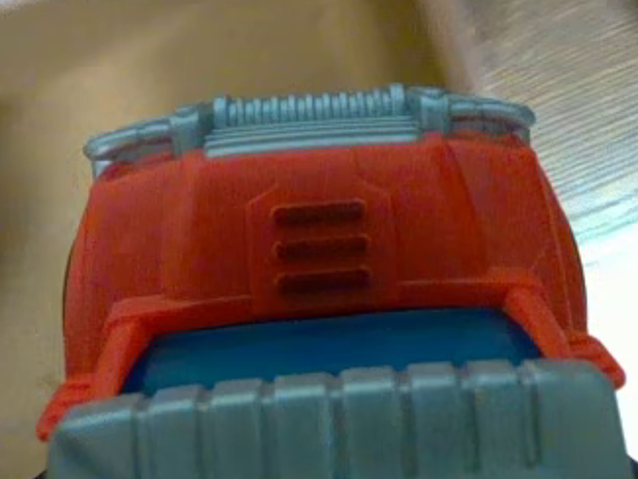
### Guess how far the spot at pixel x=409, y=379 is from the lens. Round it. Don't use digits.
Six centimetres.

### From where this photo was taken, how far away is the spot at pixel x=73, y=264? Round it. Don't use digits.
Eight centimetres.

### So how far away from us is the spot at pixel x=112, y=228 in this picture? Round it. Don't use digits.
Eight centimetres.

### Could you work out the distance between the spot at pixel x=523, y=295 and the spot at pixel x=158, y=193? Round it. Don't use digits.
Five centimetres.

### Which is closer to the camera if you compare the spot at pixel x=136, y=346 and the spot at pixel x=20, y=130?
The spot at pixel x=136, y=346.

